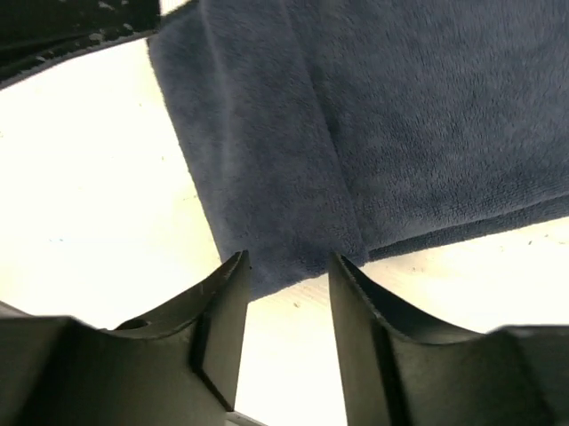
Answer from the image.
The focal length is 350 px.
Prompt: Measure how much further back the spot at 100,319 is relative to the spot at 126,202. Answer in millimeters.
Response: Compared with the spot at 126,202, the spot at 100,319 is farther from the lens by 43 mm.

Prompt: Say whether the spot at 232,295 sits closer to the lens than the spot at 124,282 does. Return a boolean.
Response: True

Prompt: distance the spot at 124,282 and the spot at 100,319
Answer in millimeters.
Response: Going straight from the spot at 124,282 to the spot at 100,319 covers 47 mm.

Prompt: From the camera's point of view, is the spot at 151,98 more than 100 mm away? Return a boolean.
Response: True

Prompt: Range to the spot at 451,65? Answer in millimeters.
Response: Looking through the camera, the spot at 451,65 is about 154 mm away.

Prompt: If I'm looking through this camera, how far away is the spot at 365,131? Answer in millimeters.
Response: The spot at 365,131 has a depth from the camera of 171 mm.

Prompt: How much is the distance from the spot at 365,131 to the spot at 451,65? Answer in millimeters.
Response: The spot at 451,65 lies at a distance from the spot at 365,131 of about 46 mm.

